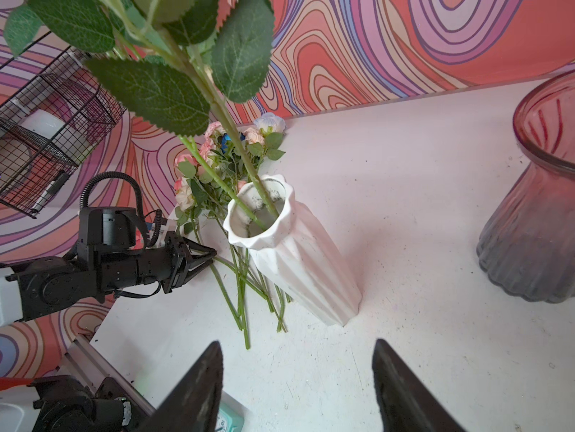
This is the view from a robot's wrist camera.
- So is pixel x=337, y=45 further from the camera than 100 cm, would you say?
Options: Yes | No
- No
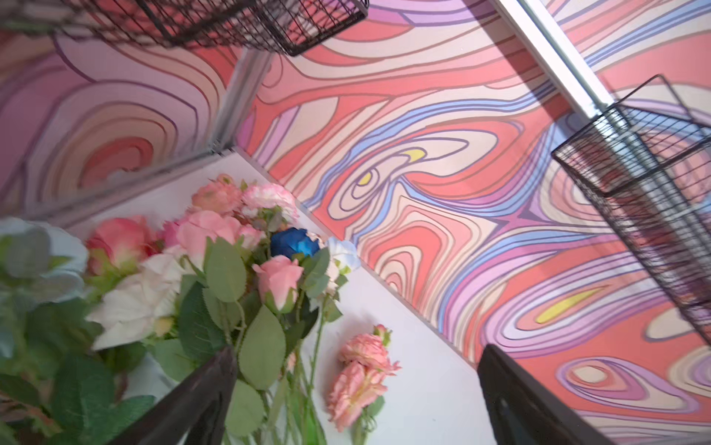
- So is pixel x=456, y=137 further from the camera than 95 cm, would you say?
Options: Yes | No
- No
